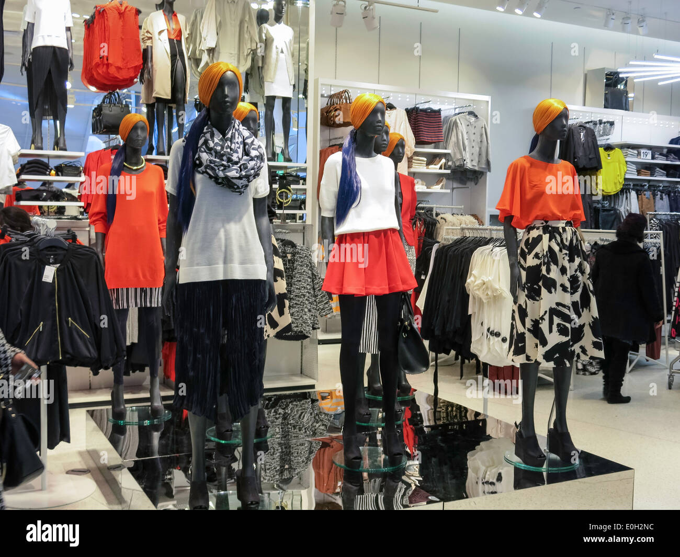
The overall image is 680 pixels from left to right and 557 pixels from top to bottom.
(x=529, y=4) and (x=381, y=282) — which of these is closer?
(x=381, y=282)

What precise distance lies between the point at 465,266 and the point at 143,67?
3193 millimetres

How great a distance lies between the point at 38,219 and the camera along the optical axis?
3590 mm

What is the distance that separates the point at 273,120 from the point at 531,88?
223 inches

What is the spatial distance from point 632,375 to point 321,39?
5.74 m

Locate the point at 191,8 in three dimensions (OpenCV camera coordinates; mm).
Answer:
(-1345, -2440, 5938)

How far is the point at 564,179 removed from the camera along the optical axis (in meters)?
3.15

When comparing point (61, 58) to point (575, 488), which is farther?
point (61, 58)

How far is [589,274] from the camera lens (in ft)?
10.6

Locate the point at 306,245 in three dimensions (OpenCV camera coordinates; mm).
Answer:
(-305, -298, 5934)

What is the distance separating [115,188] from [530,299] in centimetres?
255

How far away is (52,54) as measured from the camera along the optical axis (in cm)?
492

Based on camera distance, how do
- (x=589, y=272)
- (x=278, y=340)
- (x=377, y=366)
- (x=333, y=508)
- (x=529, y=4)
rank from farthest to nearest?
(x=529, y=4)
(x=278, y=340)
(x=377, y=366)
(x=589, y=272)
(x=333, y=508)

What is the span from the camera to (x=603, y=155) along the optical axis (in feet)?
31.3

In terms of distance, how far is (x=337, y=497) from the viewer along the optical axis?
109 inches

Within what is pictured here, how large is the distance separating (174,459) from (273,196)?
9.09 feet

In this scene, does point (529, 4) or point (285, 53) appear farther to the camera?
point (529, 4)

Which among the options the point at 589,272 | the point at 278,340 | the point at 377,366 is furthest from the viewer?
the point at 278,340

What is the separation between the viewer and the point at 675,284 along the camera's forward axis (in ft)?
21.7

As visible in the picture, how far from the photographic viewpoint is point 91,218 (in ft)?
13.6

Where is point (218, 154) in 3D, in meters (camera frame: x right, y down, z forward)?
(-0.44, -0.45, 2.38)

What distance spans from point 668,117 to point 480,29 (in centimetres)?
348

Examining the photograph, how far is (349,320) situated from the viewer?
3.08 metres
